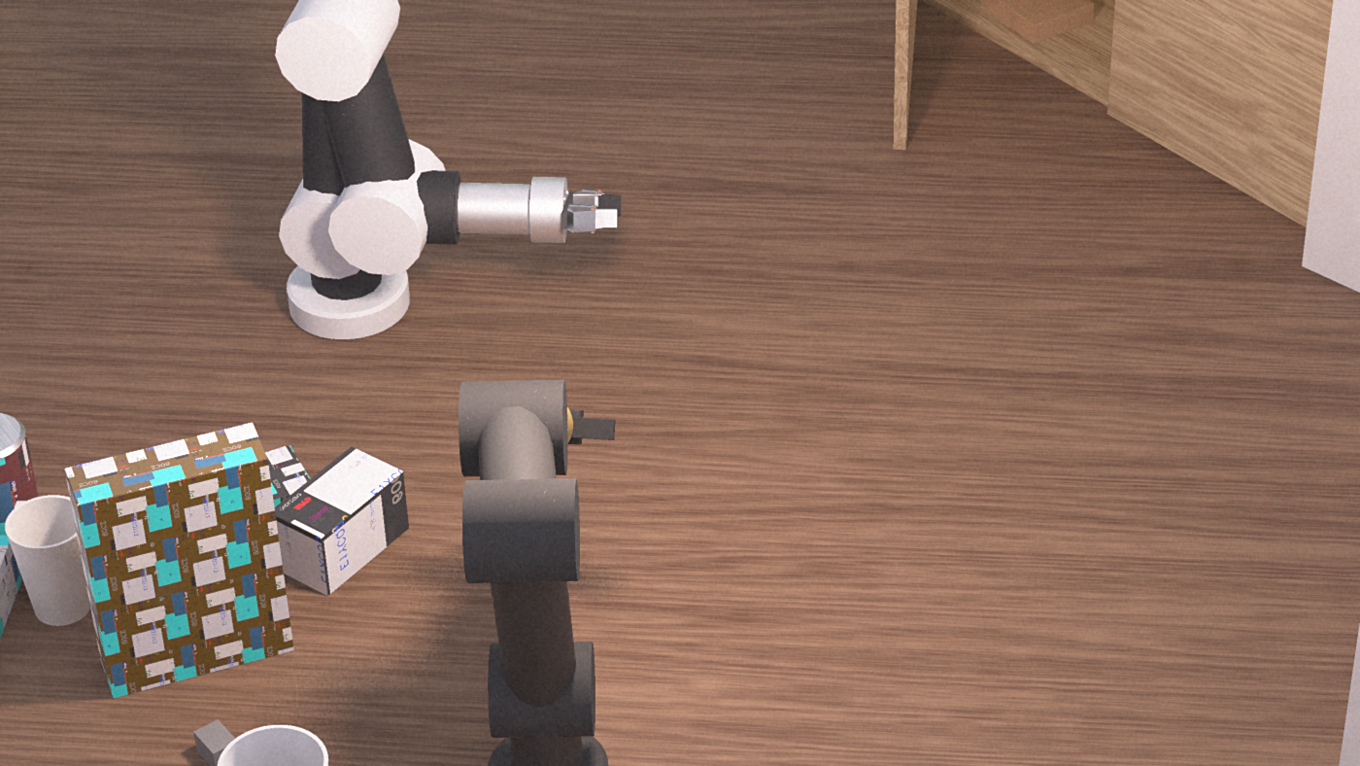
In this photo, of the point at (476, 559) and the point at (236, 583), the one closer to the camera is the point at (476, 559).
The range from the camera to the box @ (181, 558) is 283cm.
The z-distance from the camera to the point at (518, 638) is 258cm.
The cup @ (50, 558) is at a depth of 291cm.
